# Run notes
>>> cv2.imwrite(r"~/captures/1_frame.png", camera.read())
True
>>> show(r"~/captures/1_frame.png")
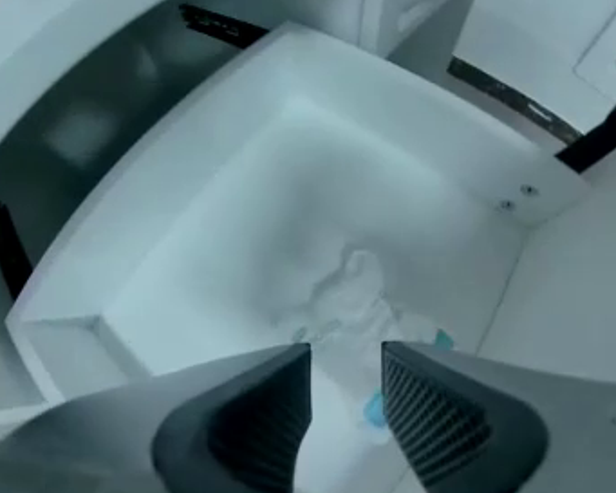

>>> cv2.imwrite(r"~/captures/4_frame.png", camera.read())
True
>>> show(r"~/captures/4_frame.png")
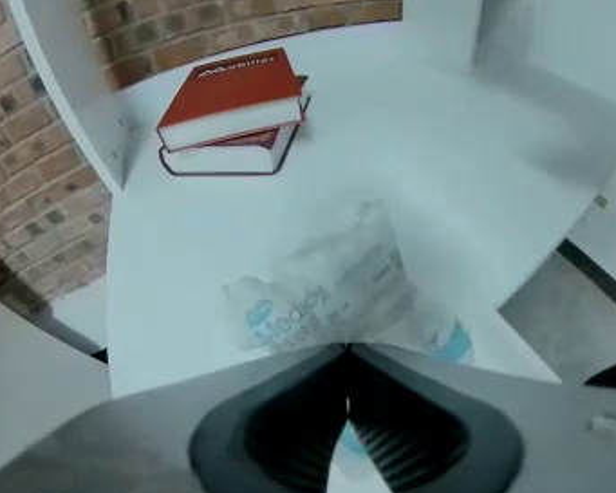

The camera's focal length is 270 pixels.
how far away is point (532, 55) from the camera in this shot 467mm, roughly.
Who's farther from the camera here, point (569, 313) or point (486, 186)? Point (569, 313) is deeper.
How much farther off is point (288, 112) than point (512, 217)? Approximately 47mm.
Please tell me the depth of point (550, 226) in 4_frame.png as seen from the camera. Roughly 218mm from the viewpoint.
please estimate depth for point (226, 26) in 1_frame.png Estimated at 293mm.
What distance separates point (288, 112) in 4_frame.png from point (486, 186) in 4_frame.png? Estimated: 242mm.
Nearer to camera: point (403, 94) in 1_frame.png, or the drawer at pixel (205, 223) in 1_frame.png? Point (403, 94) in 1_frame.png, it seems.
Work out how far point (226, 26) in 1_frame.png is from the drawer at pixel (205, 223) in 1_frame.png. About 274mm, straight-line.
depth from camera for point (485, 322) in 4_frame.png 186mm.
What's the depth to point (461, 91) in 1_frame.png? 1014mm from the camera.
